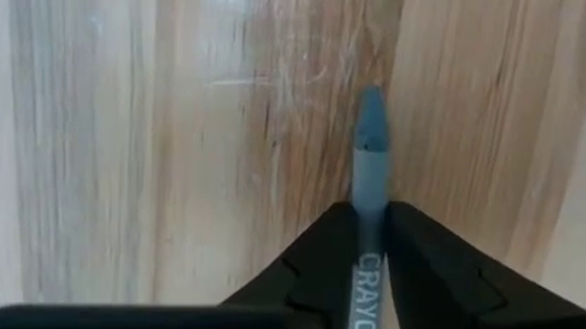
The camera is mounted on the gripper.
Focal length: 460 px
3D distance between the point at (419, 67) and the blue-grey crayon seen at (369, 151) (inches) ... 0.8
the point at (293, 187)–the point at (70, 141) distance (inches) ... 2.1
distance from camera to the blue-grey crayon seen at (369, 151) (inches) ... 3.9
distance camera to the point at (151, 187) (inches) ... 4.4
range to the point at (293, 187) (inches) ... 4.2
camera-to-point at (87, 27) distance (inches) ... 4.0
